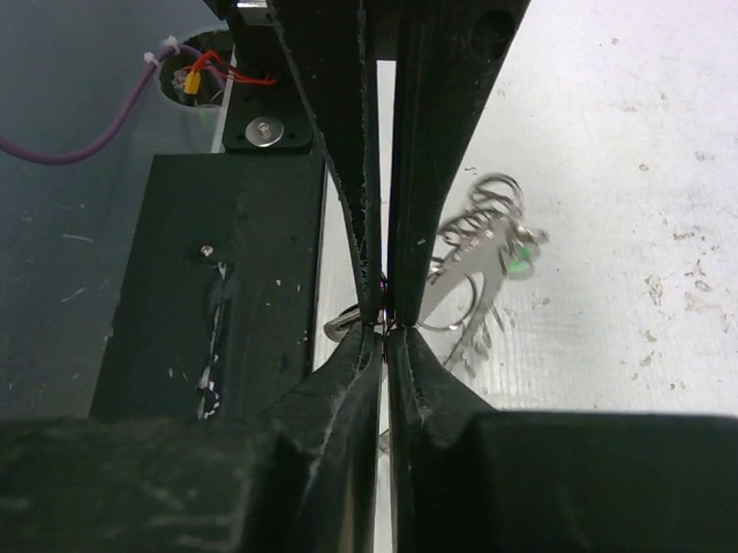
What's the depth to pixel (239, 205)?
37.3 centimetres.

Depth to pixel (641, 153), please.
37.1 centimetres.

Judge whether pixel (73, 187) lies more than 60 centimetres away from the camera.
No.

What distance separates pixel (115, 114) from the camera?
42.4 centimetres.

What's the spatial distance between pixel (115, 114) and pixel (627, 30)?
44.8 centimetres.

